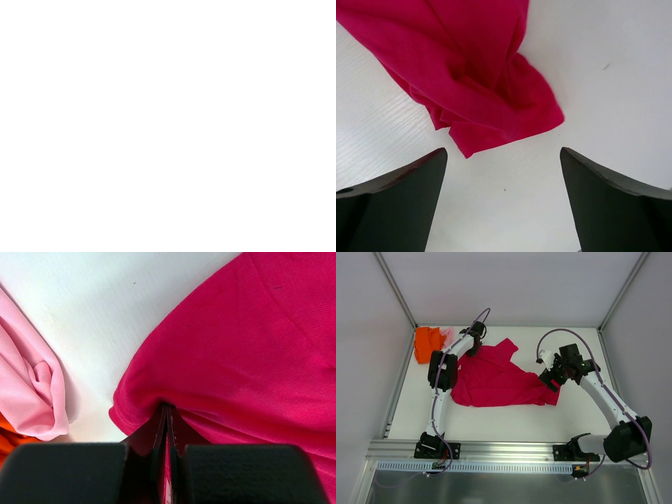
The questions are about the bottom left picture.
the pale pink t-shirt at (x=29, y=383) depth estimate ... 0.18 metres
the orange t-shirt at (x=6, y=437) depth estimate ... 0.19 metres
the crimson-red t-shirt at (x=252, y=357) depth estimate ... 0.11 metres
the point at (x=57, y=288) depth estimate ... 0.14 metres
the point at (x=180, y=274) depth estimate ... 0.11 metres
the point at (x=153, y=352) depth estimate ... 0.13 metres
